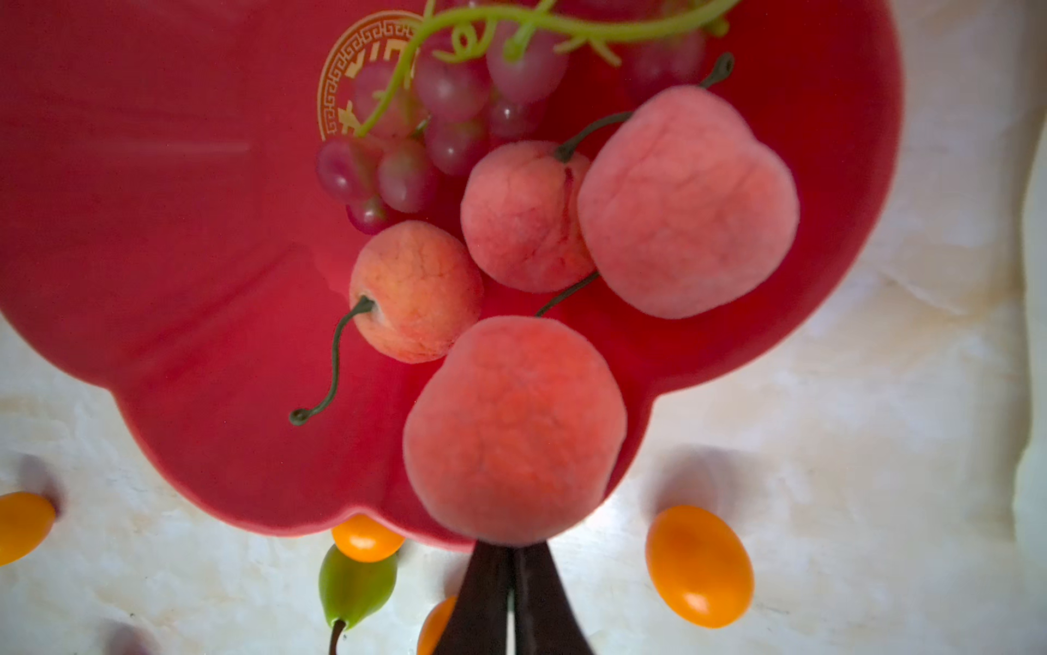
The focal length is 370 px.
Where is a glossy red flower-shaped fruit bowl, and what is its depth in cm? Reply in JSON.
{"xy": [180, 246], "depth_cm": 13.8}
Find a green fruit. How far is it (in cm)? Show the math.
Position in the image: (357, 585)
Endpoints: (319, 584), (391, 594)
Apparent span = √((391 - 319)² + (594 - 584)²) = 73 px
True span ≈ 2.9 cm
Distance from the camera = focal length × true span / apparent span = 370 × 2.9 / 73 = 14.7 cm
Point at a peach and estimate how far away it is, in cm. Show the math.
Position in the image: (689, 206)
Endpoints: (614, 135), (754, 287)
Apparent span = √((754 - 614)² + (287 - 135)²) = 207 px
True span ≈ 3.7 cm
Distance from the camera = focal length × true span / apparent span = 370 × 3.7 / 207 = 6.6 cm
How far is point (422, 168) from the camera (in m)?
0.10
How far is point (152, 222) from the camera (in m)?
0.14
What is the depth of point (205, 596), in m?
0.20
